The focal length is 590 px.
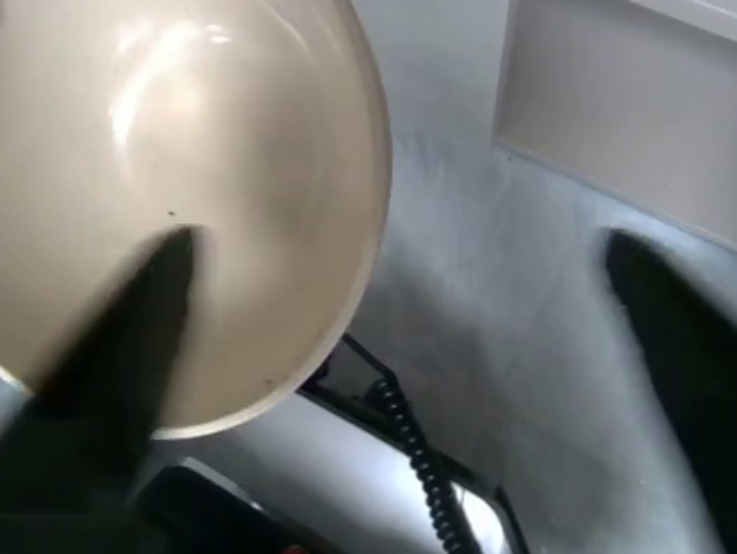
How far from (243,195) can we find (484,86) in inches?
11.22

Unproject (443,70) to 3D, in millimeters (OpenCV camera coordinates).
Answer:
(57, -155, 434)

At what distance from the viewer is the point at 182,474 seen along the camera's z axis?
508 millimetres

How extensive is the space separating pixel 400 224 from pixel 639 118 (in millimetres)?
285

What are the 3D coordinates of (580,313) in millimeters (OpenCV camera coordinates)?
(244, 42, 673)

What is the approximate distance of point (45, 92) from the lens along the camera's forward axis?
7.44 inches

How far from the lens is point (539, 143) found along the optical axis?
596mm

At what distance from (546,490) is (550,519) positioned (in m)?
0.032

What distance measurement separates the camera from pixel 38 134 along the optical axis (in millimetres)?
192

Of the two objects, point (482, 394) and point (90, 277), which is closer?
point (90, 277)

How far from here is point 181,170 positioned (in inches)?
8.06

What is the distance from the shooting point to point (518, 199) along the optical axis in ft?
2.272

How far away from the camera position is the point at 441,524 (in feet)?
1.452

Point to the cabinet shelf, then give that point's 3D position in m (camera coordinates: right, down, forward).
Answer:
[687,99], at (0.308, -0.171, 0.556)

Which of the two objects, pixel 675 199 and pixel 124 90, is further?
pixel 675 199

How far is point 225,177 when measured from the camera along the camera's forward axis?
20.2cm

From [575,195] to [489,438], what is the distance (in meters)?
0.301
